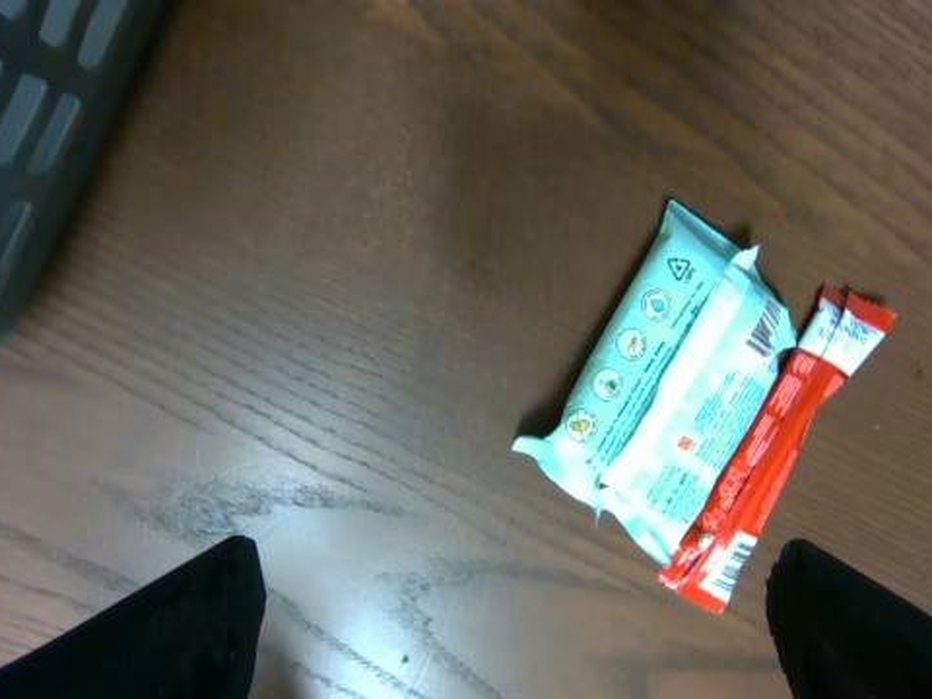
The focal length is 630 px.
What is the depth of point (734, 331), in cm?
25.4
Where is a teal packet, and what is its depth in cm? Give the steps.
Location: (682, 369)
Endpoints: (589, 506), (756, 246)
Size in the image = √((756 − 589)² + (506 − 246)²) = 309 px
True size ≈ 12.9 cm
Depth = focal length × true size / size in the image = 630 × 12.9 / 309 = 26.3 cm
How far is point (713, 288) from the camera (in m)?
0.254
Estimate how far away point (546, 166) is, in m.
0.262
